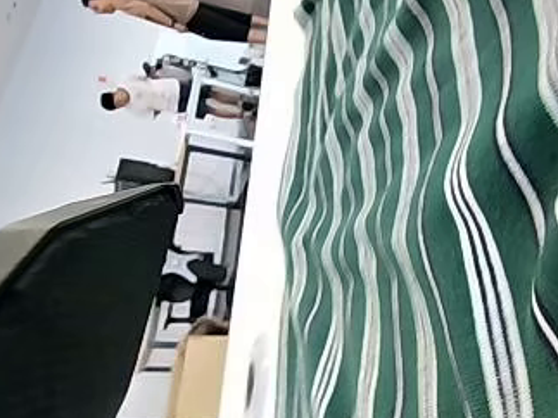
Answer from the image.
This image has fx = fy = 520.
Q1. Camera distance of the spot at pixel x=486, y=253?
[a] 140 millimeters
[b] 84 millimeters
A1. a

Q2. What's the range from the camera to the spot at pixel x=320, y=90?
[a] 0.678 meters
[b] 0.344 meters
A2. b

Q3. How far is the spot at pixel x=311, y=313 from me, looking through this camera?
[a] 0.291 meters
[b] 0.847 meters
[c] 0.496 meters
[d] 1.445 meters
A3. a

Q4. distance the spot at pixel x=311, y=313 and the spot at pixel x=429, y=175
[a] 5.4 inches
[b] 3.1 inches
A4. a

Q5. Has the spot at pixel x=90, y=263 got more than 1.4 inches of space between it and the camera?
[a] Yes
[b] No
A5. a

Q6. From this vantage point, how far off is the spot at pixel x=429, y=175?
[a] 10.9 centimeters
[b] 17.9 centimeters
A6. b

